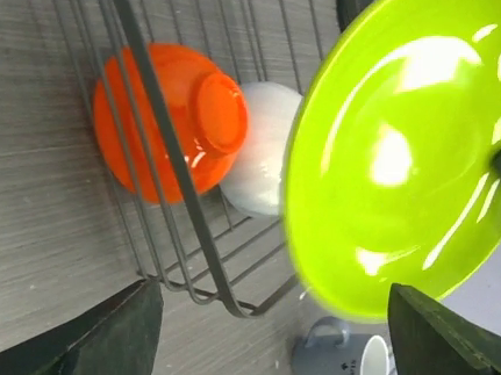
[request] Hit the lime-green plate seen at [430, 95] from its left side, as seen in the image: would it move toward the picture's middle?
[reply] no
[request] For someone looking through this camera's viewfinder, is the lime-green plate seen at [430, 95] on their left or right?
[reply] right
